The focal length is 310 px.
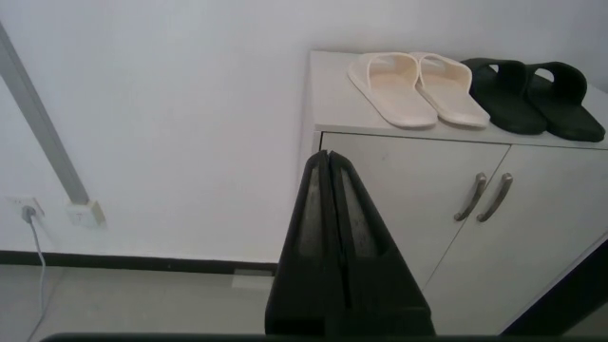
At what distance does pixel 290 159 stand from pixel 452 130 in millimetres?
328

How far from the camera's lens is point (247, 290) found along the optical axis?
779mm

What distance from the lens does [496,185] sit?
0.353 m

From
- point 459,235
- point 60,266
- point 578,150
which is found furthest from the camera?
point 60,266

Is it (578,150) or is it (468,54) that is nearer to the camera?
(578,150)

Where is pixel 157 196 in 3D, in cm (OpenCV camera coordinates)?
(-30.1, 4.7, 63.9)

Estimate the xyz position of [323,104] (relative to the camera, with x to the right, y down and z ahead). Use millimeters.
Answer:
(22, -73, 326)

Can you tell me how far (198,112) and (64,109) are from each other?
0.226 metres

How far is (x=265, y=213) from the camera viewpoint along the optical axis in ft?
2.220

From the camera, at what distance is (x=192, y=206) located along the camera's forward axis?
0.660 meters

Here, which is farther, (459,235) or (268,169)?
(268,169)

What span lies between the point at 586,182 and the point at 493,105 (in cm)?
14.7

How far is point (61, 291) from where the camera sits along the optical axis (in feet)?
2.397

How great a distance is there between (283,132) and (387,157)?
0.270m

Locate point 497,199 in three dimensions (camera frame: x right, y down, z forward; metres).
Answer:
(0.226, 0.030, 0.356)

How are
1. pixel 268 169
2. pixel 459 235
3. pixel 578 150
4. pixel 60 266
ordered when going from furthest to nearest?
pixel 60 266
pixel 268 169
pixel 459 235
pixel 578 150

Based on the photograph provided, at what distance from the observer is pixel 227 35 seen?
459 millimetres

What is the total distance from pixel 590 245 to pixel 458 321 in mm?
258

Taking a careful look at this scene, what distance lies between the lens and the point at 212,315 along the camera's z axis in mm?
730

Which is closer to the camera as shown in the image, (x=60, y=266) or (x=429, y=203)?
(x=429, y=203)

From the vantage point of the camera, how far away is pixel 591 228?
1.326ft

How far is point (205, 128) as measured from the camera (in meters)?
0.549

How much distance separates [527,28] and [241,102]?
468 mm
